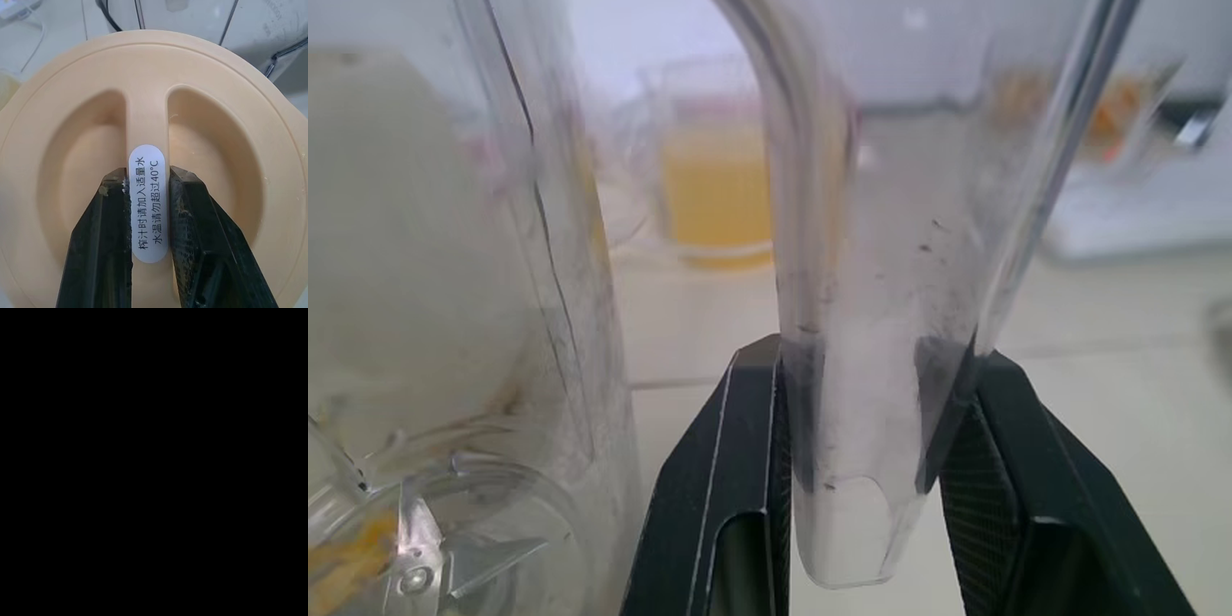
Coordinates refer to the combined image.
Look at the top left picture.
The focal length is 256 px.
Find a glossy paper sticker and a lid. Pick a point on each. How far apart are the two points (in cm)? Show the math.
Glossy paper sticker: pixel (149, 202), depth: about 9.1 cm
Lid: pixel (76, 148), depth: about 11.8 cm
Gap in the image plane: about 3.6 cm
Depth gap = 11.8 - 9.1 = 2.7 cm
Distance = sqrt(gap in the image plane^2 + depth gap^2) = sqrt(3.6^2 + 2.7^2) = 4.5 cm
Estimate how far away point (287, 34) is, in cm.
30.6
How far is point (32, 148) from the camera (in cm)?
10.5
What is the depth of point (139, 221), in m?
0.09
